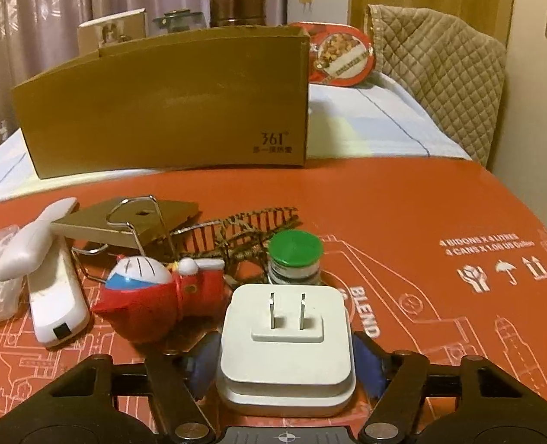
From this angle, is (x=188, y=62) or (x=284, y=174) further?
(x=284, y=174)

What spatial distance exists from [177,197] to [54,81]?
7.58 inches

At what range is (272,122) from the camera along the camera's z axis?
29.0cm

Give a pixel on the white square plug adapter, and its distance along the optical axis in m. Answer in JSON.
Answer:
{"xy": [286, 335], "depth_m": 0.117}

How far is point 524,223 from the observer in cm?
24.8

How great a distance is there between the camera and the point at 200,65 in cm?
25.6

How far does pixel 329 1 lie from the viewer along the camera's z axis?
717 mm

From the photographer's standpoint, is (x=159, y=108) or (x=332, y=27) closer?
(x=159, y=108)

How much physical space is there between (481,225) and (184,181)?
0.914 ft

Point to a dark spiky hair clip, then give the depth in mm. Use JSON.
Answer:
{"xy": [244, 229], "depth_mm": 222}

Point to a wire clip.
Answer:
(132, 223)

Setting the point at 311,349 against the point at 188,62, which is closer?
the point at 311,349

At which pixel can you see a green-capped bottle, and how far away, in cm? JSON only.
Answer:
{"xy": [295, 260], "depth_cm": 17.0}

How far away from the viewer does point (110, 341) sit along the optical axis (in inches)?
6.37

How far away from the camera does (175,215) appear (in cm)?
22.3

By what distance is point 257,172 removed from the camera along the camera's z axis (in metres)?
0.31

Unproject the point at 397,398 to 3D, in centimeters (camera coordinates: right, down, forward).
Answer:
(2.9, 4.1, 6.4)

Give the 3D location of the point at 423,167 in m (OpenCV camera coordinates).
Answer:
(0.165, -0.064, 0.329)

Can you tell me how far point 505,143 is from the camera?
0.75m

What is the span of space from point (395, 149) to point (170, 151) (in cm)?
25.0

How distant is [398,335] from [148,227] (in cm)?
16.1
